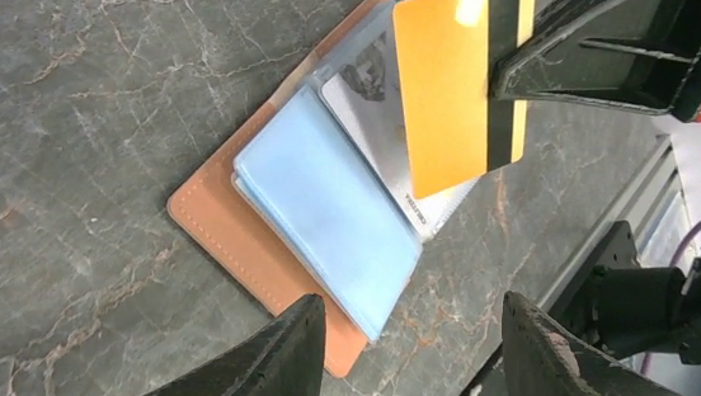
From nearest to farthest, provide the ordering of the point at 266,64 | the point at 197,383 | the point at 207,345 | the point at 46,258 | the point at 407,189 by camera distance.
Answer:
the point at 197,383
the point at 46,258
the point at 207,345
the point at 266,64
the point at 407,189

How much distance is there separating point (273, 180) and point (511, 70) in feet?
0.31

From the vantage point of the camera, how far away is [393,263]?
0.799 feet

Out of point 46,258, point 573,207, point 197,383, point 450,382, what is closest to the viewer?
point 197,383

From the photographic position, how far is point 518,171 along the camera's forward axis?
0.36m

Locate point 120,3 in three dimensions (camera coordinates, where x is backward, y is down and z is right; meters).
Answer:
(-0.196, -0.064, -0.075)

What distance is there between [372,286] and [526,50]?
112 mm

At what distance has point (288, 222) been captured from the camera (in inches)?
8.07

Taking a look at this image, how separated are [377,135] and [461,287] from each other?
108mm

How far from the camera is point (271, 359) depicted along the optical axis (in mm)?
98

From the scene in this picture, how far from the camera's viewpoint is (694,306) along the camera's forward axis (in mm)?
319

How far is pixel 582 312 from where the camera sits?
37.8 centimetres

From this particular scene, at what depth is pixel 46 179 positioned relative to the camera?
0.569 feet

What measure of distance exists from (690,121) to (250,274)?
187 millimetres

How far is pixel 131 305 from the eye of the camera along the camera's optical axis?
18.3 cm

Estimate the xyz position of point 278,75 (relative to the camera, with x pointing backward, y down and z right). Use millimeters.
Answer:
(-236, -50, -29)

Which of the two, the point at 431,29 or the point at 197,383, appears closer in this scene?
the point at 197,383

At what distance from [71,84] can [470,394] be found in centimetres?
23.8

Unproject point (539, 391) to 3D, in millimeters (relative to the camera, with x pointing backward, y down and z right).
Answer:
(-98, 36, 35)

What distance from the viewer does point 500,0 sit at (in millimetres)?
186

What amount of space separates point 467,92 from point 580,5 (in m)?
0.05

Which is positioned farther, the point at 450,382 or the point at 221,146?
the point at 450,382

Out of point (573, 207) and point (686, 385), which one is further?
point (686, 385)
